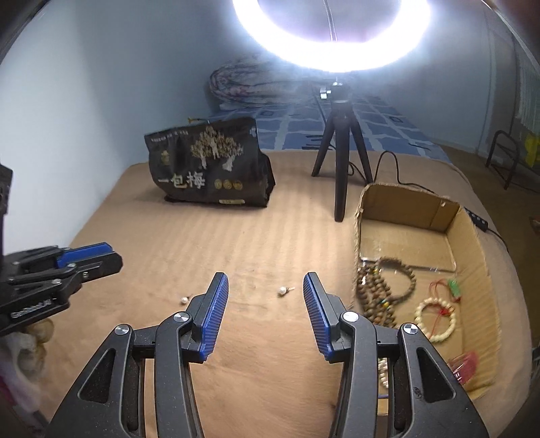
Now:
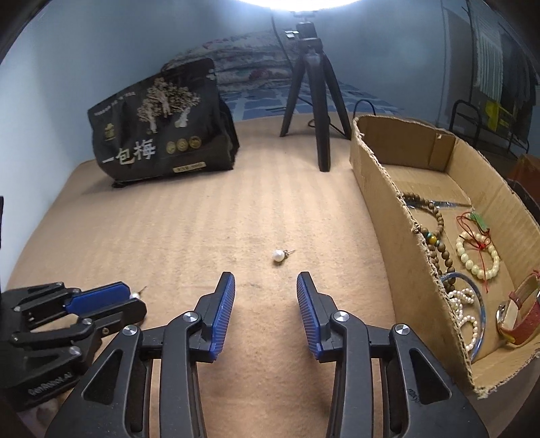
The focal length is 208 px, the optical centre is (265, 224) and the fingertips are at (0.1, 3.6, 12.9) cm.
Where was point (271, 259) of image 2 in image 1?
[277, 292]
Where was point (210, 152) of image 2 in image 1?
[249, 193]
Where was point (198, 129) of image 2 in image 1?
[241, 175]
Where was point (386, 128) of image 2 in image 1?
[392, 194]
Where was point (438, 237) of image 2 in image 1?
[400, 300]
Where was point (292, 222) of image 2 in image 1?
[298, 267]
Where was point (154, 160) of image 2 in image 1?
[203, 190]
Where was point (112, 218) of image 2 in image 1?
[165, 233]
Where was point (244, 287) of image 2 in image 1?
[256, 306]
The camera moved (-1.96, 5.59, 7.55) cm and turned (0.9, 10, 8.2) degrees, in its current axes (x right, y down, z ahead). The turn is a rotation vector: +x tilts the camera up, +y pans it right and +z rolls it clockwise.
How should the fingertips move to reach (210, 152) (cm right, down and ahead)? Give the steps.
In image 1: (249, 193)
Lens distortion: too large to triangulate
Depth ≈ 24.3 cm
Right of the camera ≈ -6.9 cm
Down from the camera ≈ -8.9 cm
Offset = (right, down, depth) - fingertips = (-6.9, -8.9, 24.3) - (0.1, 3.6, 12.9) = (-7.0, -12.5, 11.4) cm
Would the fingertips close on that exact spot? no
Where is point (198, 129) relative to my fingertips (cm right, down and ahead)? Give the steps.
In image 1: (241, 175)
Lens distortion: too large to triangulate
Depth ≈ 22.6 cm
Right of the camera ≈ -8.2 cm
Down from the camera ≈ -11.6 cm
Offset = (right, down, depth) - fingertips = (-8.2, -11.6, 22.6) - (0.1, 3.6, 12.9) = (-8.3, -15.2, 9.7) cm
Would the fingertips close on that exact spot? no
